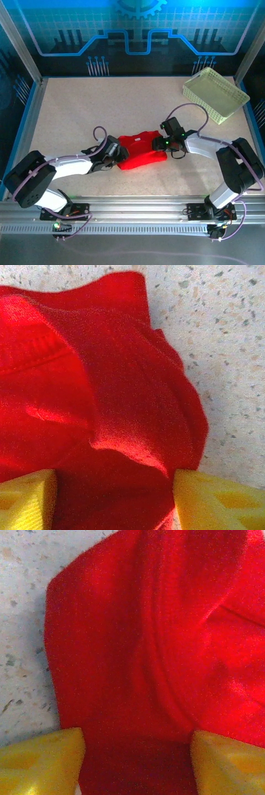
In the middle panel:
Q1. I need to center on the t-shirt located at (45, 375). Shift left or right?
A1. left

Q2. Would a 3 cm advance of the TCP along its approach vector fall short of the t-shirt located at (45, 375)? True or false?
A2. true

